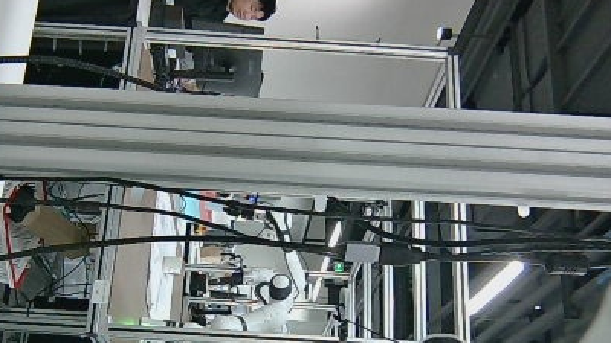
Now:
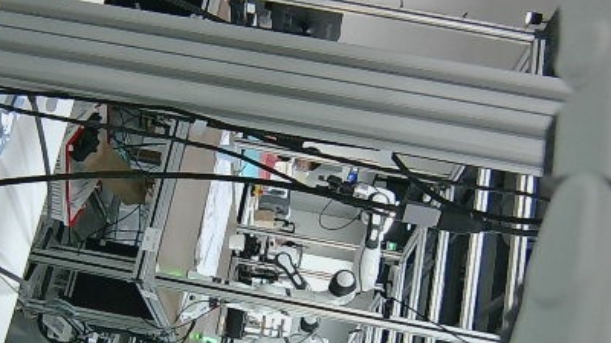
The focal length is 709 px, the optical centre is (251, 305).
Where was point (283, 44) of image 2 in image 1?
[211, 106]
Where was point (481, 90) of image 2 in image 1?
[404, 129]
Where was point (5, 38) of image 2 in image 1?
out of view
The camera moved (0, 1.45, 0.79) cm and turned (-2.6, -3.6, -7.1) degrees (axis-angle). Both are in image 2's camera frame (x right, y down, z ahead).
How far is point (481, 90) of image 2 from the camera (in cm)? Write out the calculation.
In image 1: (404, 129)
Lens distortion: small
With the camera's turn undone = (404, 129) rotated by (2.6, 3.6, 7.1) degrees = (477, 115)
Disparity in y = 115 - 90 = 25 px
Pixels from centre = 115 - 305 = -190 px
Depth = (focal length * move down - pixels from centre * move ahead) / disparity = (709 * 1.45 - (-190) * 0.79) / 25 = (1028.05 - (-150.1)) / 25 = 1178.15 / 25 = 47.1 cm
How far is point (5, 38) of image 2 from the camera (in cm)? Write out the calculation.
In image 1: out of view, so can't triangulate
Depth ≈ 49.1 cm
